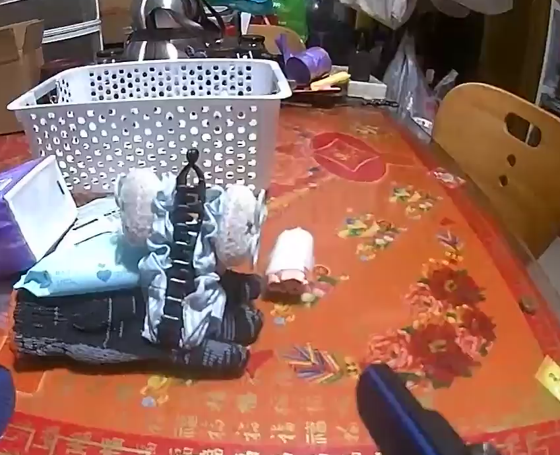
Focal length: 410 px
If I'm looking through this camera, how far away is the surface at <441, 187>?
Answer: About 53.5cm.
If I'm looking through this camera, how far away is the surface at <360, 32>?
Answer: About 124.5cm.
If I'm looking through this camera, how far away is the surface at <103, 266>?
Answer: About 25.7cm.
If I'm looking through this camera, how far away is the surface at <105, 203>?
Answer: About 38.8cm.
